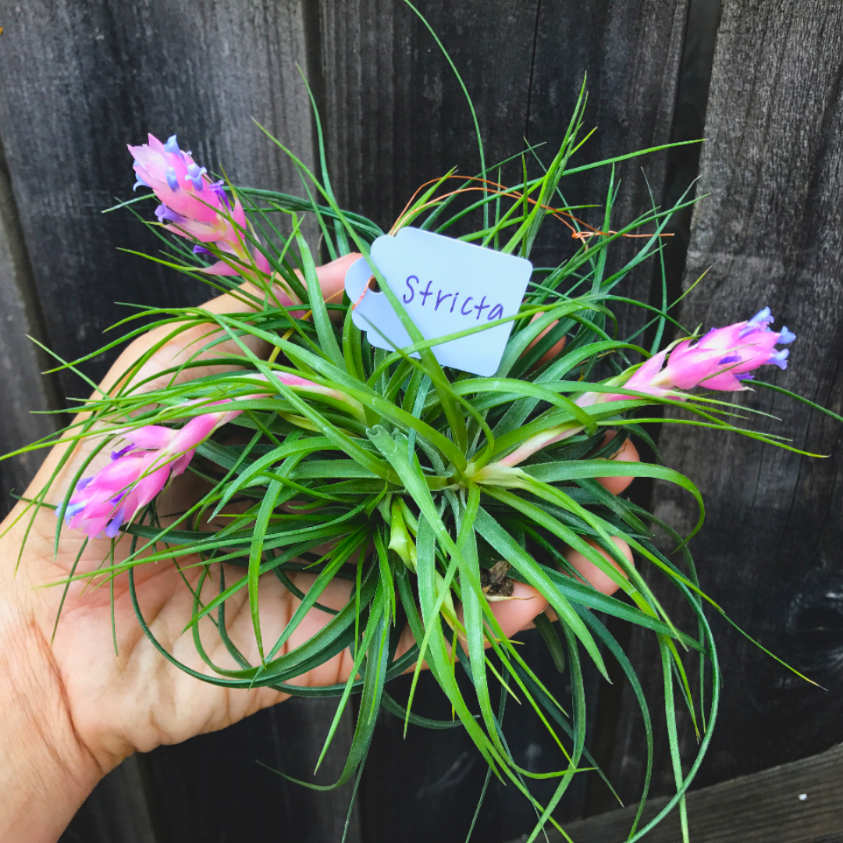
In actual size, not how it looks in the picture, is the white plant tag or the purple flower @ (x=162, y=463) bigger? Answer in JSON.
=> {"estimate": "purple flower"}
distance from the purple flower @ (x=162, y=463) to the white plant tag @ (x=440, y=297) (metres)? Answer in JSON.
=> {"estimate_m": 0.082}
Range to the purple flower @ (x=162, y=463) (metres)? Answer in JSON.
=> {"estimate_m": 0.207}
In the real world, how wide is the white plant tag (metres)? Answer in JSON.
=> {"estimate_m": 0.032}
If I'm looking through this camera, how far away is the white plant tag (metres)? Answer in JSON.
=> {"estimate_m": 0.224}
